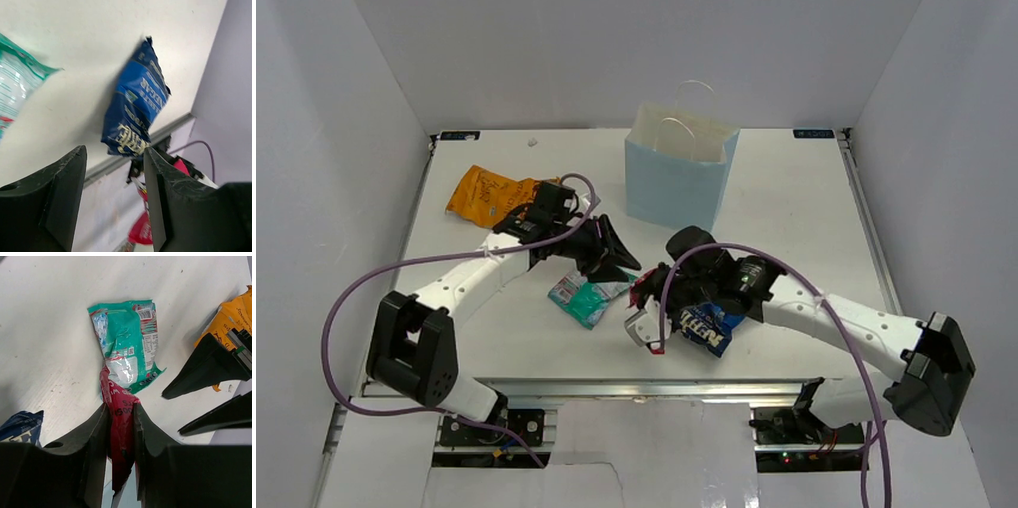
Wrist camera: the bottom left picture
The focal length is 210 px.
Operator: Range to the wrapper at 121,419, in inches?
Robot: 4.7 in
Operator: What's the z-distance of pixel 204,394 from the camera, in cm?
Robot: 57.9 cm
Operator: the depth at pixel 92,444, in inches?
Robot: 3.0 in
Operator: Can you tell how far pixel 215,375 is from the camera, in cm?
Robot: 21.5 cm
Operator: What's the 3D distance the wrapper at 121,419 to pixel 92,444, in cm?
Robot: 4.3 cm
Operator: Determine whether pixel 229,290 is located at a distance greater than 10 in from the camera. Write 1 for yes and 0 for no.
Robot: 1
